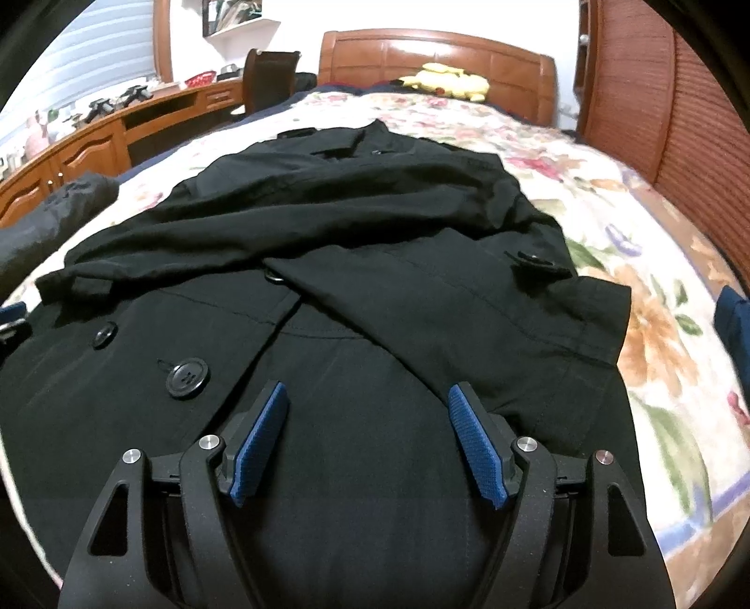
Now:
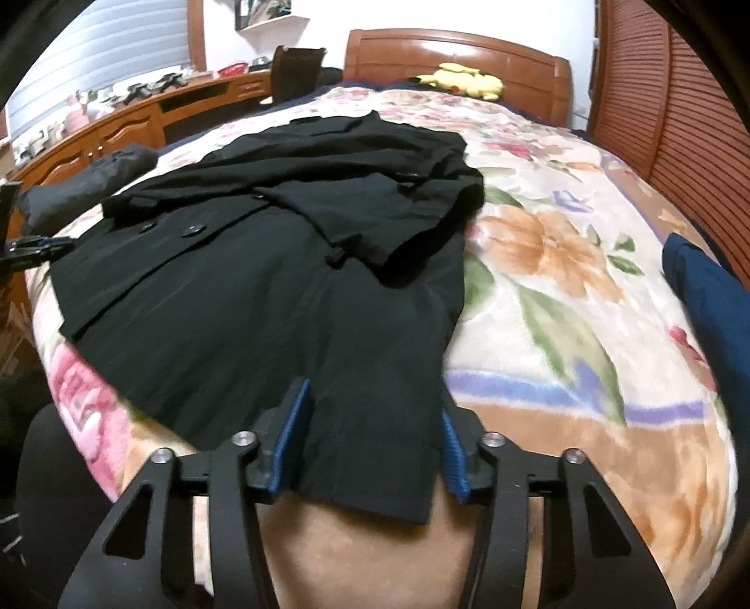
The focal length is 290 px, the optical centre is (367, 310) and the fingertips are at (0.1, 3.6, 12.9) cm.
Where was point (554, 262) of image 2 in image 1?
[656, 353]
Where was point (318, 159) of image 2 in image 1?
[361, 207]
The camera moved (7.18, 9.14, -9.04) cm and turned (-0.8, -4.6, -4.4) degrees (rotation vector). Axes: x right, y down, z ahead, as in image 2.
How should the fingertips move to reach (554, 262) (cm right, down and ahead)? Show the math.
Same point in image 1: (656, 353)
Lens distortion: too large to triangulate
Depth by eye ≈ 21.1 cm
Right of the camera ≈ 16.3 cm
Down from the camera ≈ -4.2 cm
Offset = (right, down, depth) - fingertips = (16.3, -4.2, 21.1) - (0.1, 3.6, 12.9) = (16.2, -7.8, 8.2) cm
Is that point where the fingertips would close? no
